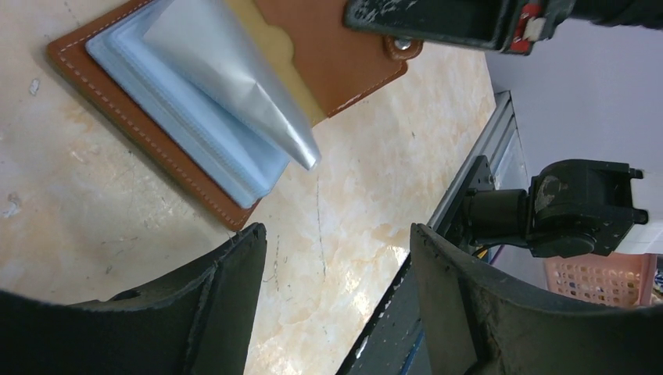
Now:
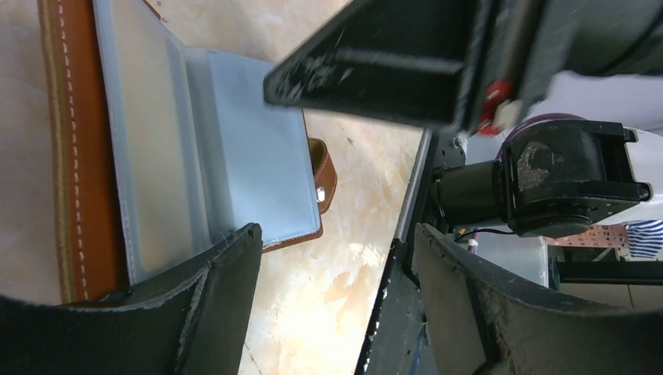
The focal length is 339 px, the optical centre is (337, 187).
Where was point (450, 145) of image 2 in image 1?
[486, 180]
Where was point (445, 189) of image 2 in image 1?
[476, 203]
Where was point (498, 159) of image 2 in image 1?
[525, 189]
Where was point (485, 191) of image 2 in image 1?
[510, 209]
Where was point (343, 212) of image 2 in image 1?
[397, 181]
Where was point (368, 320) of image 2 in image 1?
[396, 273]
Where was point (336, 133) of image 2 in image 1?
[405, 124]
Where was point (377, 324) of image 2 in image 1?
[401, 279]
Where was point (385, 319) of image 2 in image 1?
[408, 281]
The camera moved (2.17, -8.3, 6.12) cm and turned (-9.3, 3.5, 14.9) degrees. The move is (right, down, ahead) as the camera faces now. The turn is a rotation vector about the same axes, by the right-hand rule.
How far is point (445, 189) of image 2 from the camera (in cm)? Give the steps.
In image 1: (476, 203)
Lens distortion: small
Without the rotation = (476, 203) rotated by (9.3, -3.5, -14.9) degrees = (447, 115)
Parallax in y = 115 - 189 = -74 px
Pixels from centre = 115 - 187 = -72 px
Depth = (focal length * move down - pixels from centre * move ahead) / parallax = (339 * (-8.3) - (-72) * 6.12) / (-74) = (-2813.7 - (-440.64)) / (-74) = -2373.06 / (-74) = 32.1 cm
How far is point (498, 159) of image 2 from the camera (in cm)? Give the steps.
In image 1: (525, 189)
Lens distortion: small
Without the rotation = (525, 189) rotated by (9.3, -3.5, -14.9) degrees = (490, 89)
Parallax in y = 89 - 159 = -70 px
Pixels from centre = 89 - 187 = -98 px
Depth = (focal length * move down - pixels from centre * move ahead) / parallax = (339 * (-8.3) - (-98) * 6.12) / (-70) = (-2813.7 - (-599.76)) / (-70) = -2213.94 / (-70) = 31.6 cm
